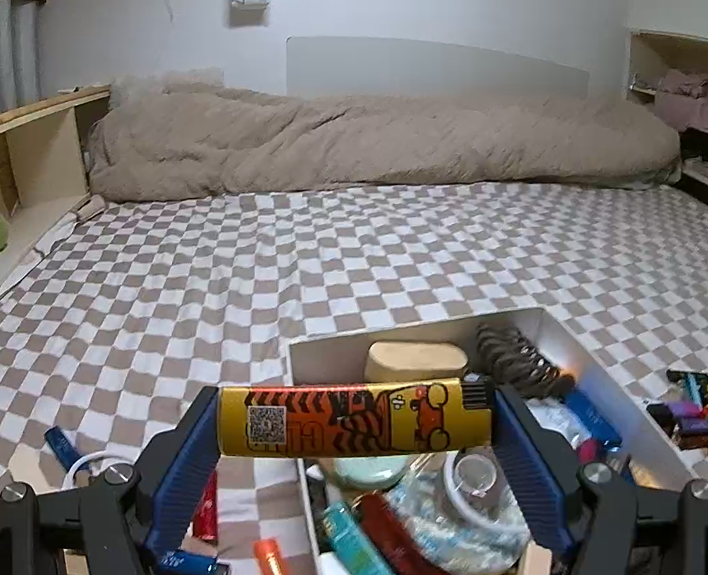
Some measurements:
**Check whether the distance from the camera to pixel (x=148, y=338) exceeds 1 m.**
No.

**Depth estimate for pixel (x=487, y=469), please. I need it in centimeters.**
24.0 cm.

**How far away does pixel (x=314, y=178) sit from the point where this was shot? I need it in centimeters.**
98.9 cm.

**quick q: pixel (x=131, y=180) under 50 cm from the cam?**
No.

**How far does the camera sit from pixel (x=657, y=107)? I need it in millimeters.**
1123 mm.

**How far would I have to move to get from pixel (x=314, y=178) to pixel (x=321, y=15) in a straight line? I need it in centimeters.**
57.9 cm.

